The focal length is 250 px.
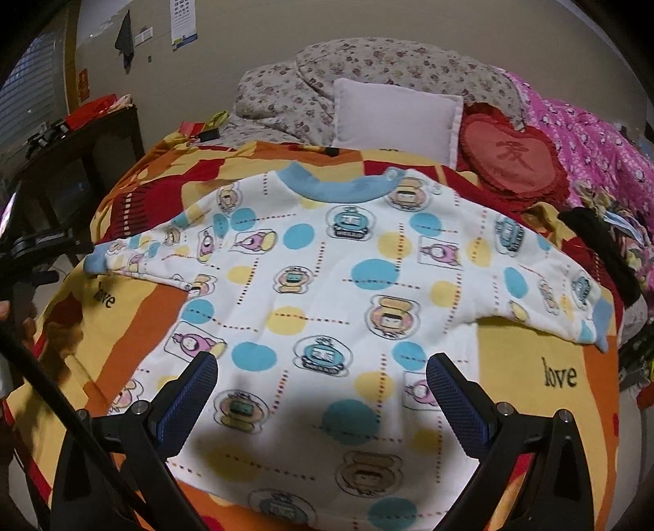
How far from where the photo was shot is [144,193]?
29.0 cm

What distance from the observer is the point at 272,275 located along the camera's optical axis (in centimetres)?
21.9

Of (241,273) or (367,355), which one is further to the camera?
(241,273)

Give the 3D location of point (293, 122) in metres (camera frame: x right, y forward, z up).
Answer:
(-0.095, 0.693, 0.518)

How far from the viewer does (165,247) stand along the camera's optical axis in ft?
0.849

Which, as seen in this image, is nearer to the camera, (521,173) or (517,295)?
(517,295)

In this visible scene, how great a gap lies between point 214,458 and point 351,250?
190 millimetres

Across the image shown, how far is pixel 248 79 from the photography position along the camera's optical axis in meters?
0.658

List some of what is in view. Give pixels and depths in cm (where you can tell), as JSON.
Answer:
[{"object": "pink cover", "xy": [592, 147]}, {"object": "white pillow", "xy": [396, 119], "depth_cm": 56.1}, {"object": "floral quilt", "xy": [368, 69], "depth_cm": 58.0}, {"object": "small shirt", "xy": [327, 286], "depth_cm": 20.3}, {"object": "red heart cushion", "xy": [510, 163], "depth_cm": 50.6}, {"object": "blanket", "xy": [527, 360], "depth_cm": 15.2}]

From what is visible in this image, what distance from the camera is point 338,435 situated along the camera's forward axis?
0.443ft

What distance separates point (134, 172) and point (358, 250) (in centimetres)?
66.2

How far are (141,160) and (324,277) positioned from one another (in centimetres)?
66.1

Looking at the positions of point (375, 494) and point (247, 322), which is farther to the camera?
point (247, 322)

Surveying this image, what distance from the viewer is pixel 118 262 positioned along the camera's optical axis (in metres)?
0.244

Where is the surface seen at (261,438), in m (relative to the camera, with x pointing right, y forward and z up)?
(-0.037, 0.128, -0.096)

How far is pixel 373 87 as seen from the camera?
1.895ft

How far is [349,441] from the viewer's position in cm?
13.3

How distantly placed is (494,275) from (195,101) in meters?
1.529
